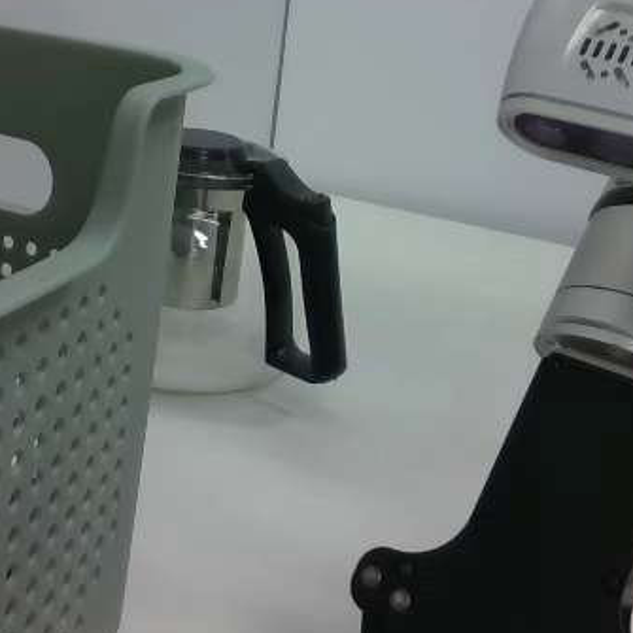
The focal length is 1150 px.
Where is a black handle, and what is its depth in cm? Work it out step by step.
Position in the image: (282, 206)
Endpoints: (282, 159), (313, 382)
Apparent size = √((313 - 282)² + (382 - 159)²) = 225 px
Real size ≈ 10.7 cm
Depth = focal length × real size / apparent size = 1150 × 10.7 / 225 = 54.7 cm
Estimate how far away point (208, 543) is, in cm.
44.6
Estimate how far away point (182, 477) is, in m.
0.492
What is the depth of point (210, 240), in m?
0.555
